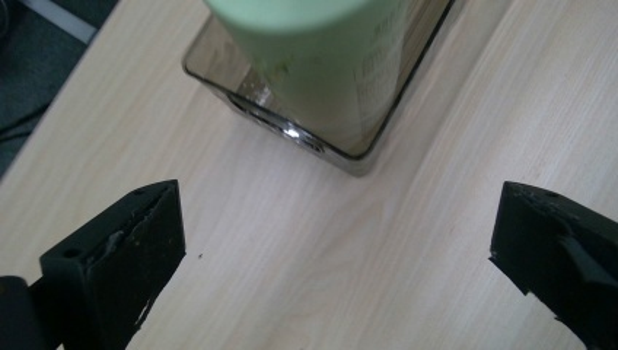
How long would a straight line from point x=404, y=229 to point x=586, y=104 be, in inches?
6.8in

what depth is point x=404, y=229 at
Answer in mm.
256mm

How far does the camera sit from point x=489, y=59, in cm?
26.6cm

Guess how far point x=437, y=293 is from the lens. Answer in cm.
24.4cm

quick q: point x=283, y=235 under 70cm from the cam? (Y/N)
Y

